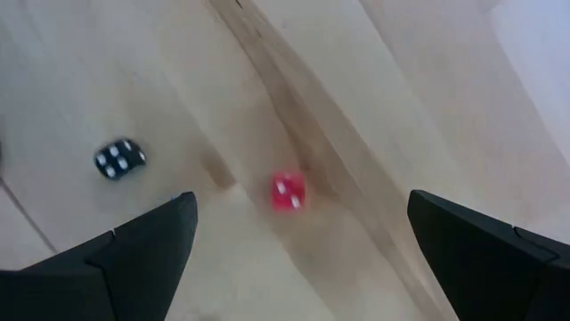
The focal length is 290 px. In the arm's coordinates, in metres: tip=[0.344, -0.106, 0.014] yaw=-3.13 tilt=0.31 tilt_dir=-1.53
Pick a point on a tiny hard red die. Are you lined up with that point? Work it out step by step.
Tiny hard red die: pixel (287, 193)
Going straight down, the gripper lands at: (306, 200)
Offset right in the image ≈ -0.008 m
Offset up in the image ≈ 0.003 m
Image right, in the arm's axes = (cos(yaw), sin(yaw)) = (cos(-3.13), sin(-3.13)) = (-1.000, -0.012)
Image up, in the arm's axes = (-sin(yaw), cos(yaw)) = (0.012, -1.000)
Move = offset right × image right + offset up × image up = -0.008 × (-1.000, -0.012) + 0.003 × (0.012, -1.000) = (0.008, -0.003) m
New position = tip + move = (0.344, -0.106) + (0.008, -0.003) = (0.352, -0.109) m
Length of the move = √(0.008² + (-0.003)²) = 0.009 m
Lined up (within 0.02 m)? 0.009 < 0.02, so yes
